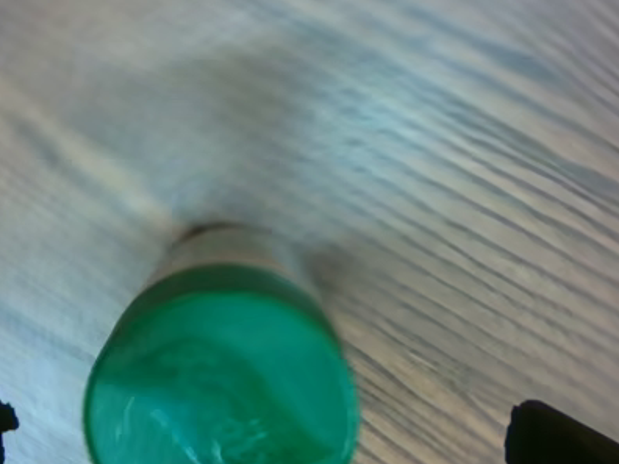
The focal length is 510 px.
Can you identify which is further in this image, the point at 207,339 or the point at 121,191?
the point at 121,191

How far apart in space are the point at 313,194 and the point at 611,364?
0.146 meters

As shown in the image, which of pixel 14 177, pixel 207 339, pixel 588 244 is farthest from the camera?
pixel 588 244

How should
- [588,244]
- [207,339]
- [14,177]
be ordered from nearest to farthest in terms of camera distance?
[207,339] → [14,177] → [588,244]

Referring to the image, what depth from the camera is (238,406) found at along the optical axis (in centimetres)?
10.7

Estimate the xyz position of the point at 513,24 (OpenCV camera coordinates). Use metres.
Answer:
(0.074, -0.076, 0.192)

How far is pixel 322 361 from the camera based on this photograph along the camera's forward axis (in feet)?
0.371

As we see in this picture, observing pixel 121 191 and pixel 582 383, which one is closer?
pixel 121 191

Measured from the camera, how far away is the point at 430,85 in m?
0.193

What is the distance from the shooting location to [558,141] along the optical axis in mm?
202

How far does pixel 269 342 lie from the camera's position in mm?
111

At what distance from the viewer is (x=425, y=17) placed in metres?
0.188

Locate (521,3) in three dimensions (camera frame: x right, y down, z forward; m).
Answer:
(0.077, -0.083, 0.191)

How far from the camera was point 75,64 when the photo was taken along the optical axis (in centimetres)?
17.7

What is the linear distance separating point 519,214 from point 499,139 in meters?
0.031

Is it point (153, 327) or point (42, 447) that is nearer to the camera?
point (153, 327)

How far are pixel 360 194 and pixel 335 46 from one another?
0.055 metres

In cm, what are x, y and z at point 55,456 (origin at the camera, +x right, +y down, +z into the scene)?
(-10.6, 9.4, 20.2)

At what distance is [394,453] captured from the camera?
0.218 metres

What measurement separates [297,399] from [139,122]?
12.2 cm

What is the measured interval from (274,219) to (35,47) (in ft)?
0.350

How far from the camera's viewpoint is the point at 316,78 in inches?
7.38

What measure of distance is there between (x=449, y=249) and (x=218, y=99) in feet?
0.349
